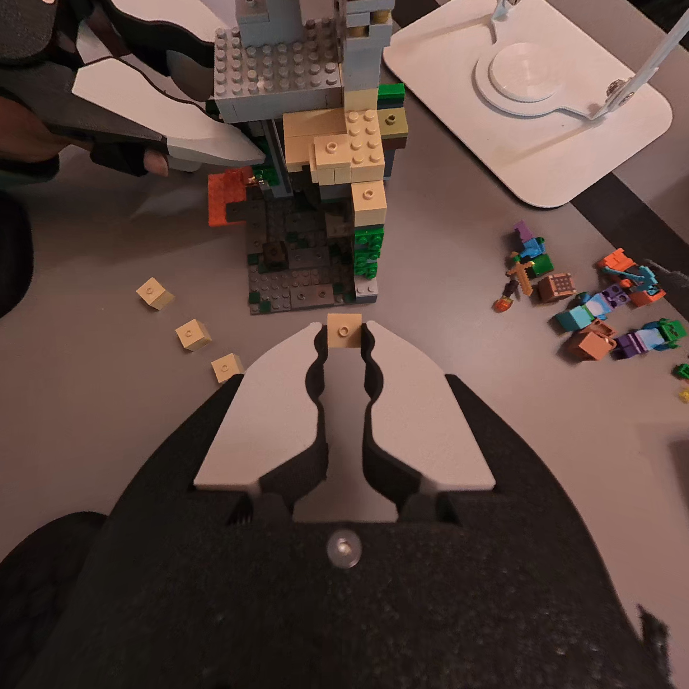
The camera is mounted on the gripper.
Query: Estimate how far from the lens point <669, 584> is. Write numbers in words.
Result: eighteen centimetres
Query: The dark grey studded baseplate at <309, 213> from the small tan single-stud cube brick at <344, 331>, distance? Write numbers in words.
Result: fourteen centimetres
Query: Distance between point <283, 111> and point <401, 85> please
Write numbers in words.
Result: six centimetres
Query: How far does the small tan single-stud cube brick at <344, 331> lie from the point of view of this shot? Write numbers in words.
Result: fourteen centimetres
